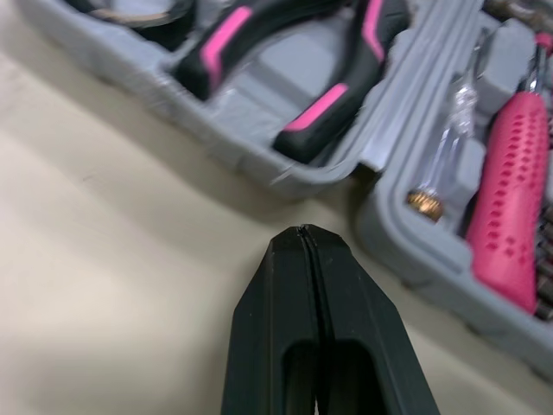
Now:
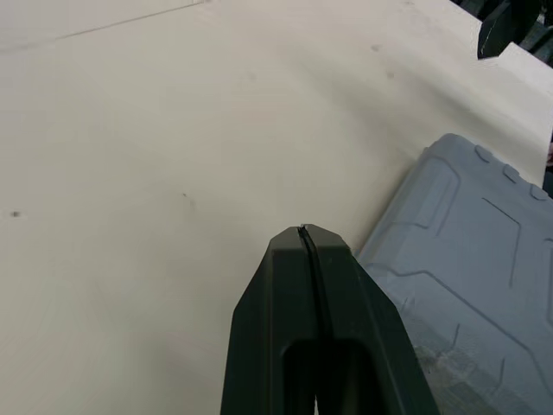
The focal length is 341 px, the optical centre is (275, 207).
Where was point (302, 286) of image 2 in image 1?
on the gripper
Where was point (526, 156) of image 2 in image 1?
out of view
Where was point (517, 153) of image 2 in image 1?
out of view
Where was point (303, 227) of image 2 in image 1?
on the gripper
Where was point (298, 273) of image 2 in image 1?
on the gripper
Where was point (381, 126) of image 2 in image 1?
out of view
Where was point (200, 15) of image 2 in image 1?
out of view
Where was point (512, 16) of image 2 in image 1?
out of view
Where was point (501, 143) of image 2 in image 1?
out of view
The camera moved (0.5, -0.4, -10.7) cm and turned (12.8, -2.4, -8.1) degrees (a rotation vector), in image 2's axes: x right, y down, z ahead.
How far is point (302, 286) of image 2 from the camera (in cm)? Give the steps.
Same point in image 1: it moves with the camera, so can't triangulate
Depth ≈ 6.5 cm
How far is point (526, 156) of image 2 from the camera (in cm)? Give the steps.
Same point in image 1: out of view, so can't triangulate
Depth ≈ 34.7 cm
